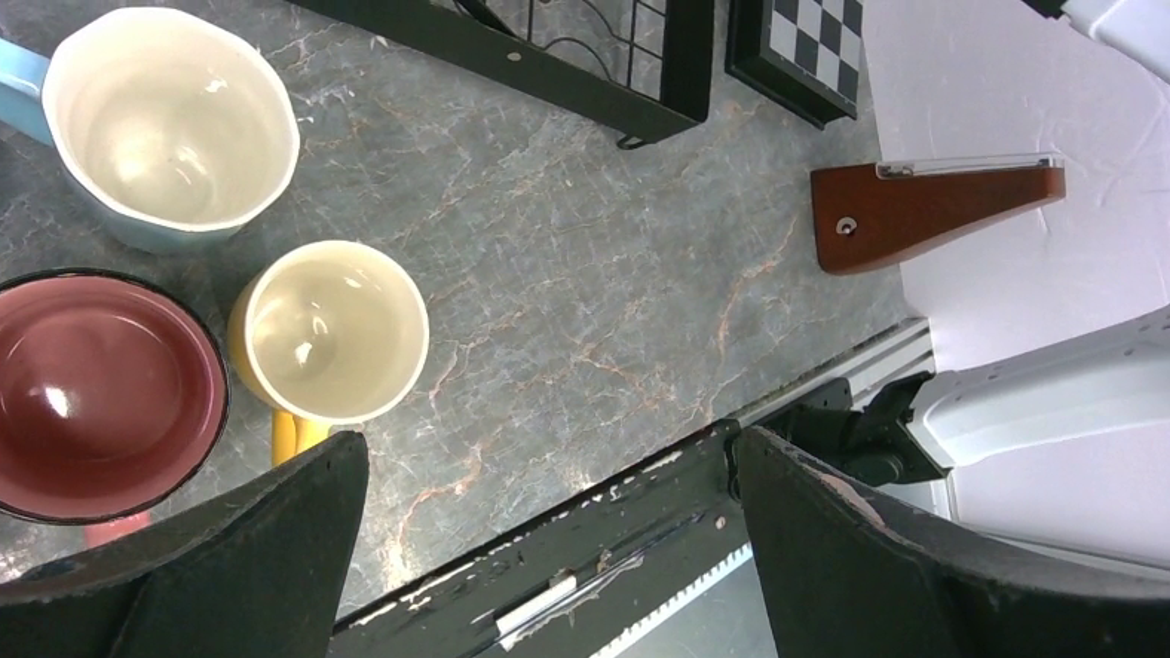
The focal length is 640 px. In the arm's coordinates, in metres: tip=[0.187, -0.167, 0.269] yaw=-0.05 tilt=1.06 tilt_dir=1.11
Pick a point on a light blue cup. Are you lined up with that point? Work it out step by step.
Light blue cup: at (156, 100)
Spot straight below the gripper: (290, 410)
Gap right in the picture ≈ -0.069 m
Gap up in the picture ≈ 0.146 m
Picture right, in the arm's axes = (cos(yaw), sin(yaw)) = (cos(-0.05), sin(-0.05)) = (0.999, -0.050)
Picture up, in the arm's axes = (-sin(yaw), cos(yaw)) = (0.050, 0.999)
Move = gap right × picture right + gap up × picture up = -0.069 × (0.999, -0.050) + 0.146 × (0.050, 0.999) = (-0.062, 0.149) m
Target = tip + move = (0.187, -0.167) + (-0.062, 0.149) = (0.125, -0.018) m
Length of the move = √((-0.062)² + 0.149²) = 0.161 m
Lined up (within 0.02 m)? 0.161 ≥ 0.02, so no
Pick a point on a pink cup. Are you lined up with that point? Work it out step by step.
Pink cup: at (73, 382)
Spot straight below the gripper: (290, 410)
Gap right in the picture ≈ -0.099 m
Gap up in the picture ≈ 0.016 m
Picture right, in the arm's axes = (cos(yaw), sin(yaw)) = (cos(-0.05), sin(-0.05)) = (0.999, -0.050)
Picture up, in the arm's axes = (-sin(yaw), cos(yaw)) = (0.050, 0.999)
Move = gap right × picture right + gap up × picture up = -0.099 × (0.999, -0.050) + 0.016 × (0.050, 0.999) = (-0.098, 0.021) m
Target = tip + move = (0.187, -0.167) + (-0.098, 0.021) = (0.089, -0.146) m
Length of the move = √((-0.098)² + 0.021²) = 0.100 m
Lined up (within 0.02 m)? 0.100 ≥ 0.02, so no
